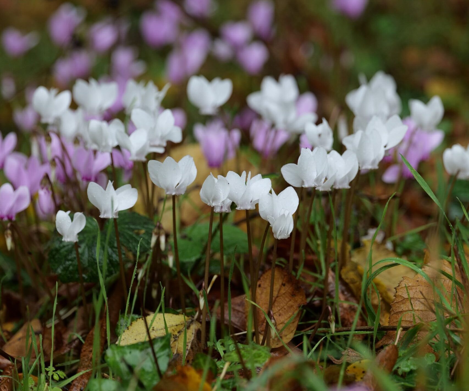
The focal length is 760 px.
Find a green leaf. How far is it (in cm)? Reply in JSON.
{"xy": [88, 247], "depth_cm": 44.0}
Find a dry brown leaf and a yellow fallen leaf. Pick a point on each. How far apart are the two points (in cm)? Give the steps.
Dry brown leaf: at (421, 298), depth ≈ 42.3 cm
Yellow fallen leaf: at (161, 331), depth ≈ 41.6 cm
Offset across the image ≈ 14.4 cm
Depth offset = 42.3 − 41.6 = 0.7 cm
Distance = √(offset across the image² + depth offset²) = √(14.4² + 0.7²) = 14.4 cm
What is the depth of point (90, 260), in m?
0.435
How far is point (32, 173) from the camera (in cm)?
48.4
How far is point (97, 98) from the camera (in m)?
0.511
